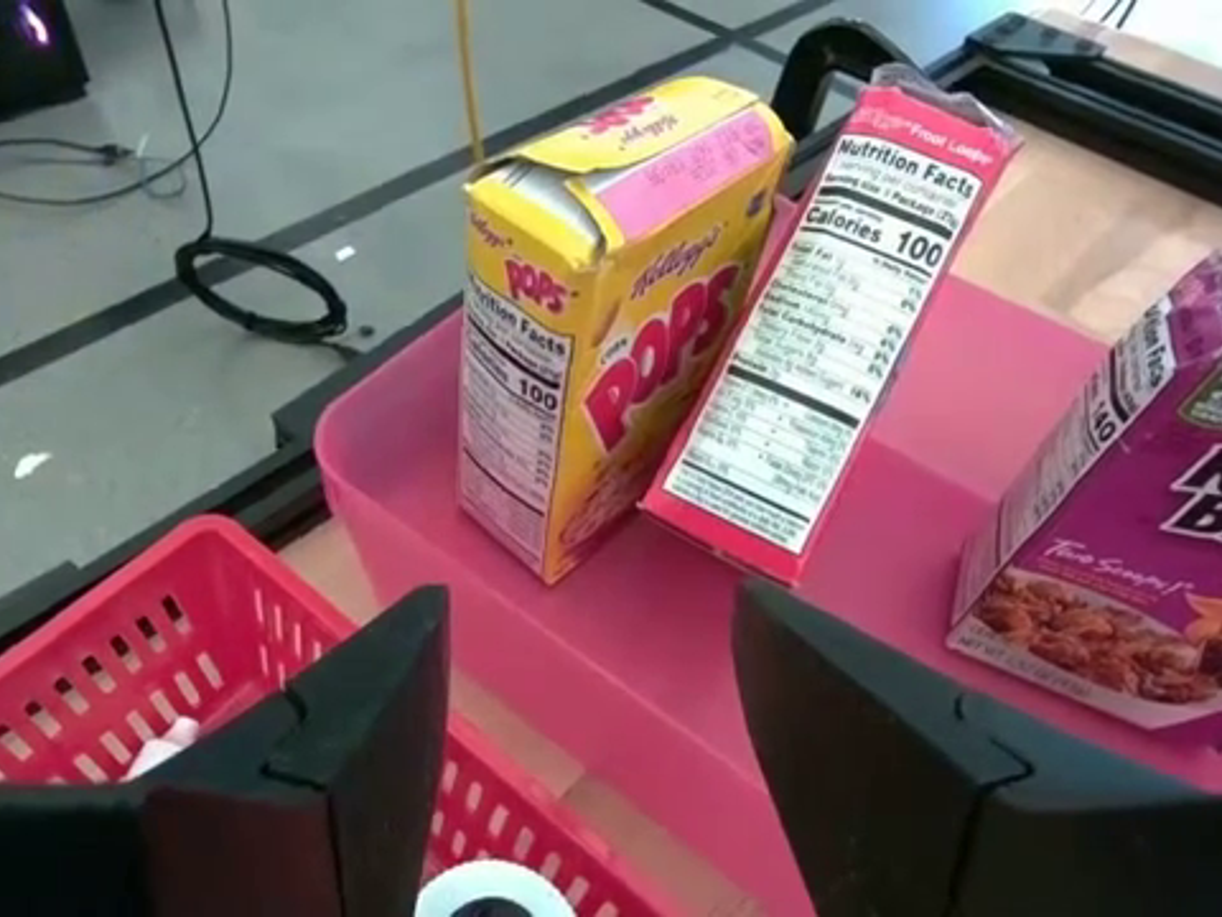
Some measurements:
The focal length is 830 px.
What's the physical length of the red packet seen at [810, 334] in mm? Return JSON. Answer: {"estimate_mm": 122}
width of the red packet seen at [810, 334] in mm? Return JSON. Answer: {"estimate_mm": 36}
From this vantage point, how far off is the purple cereal box seen at [1167, 497] in mm? Return JSON. Answer: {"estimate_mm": 184}
What distance is the red tray seen at [100, 701] from the camera at in mm? Return JSON. Answer: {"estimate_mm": 189}
how far away is the red packet seen at [810, 334] from the camera in this shot
(Unit: mm) Return JSON. Answer: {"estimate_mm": 194}
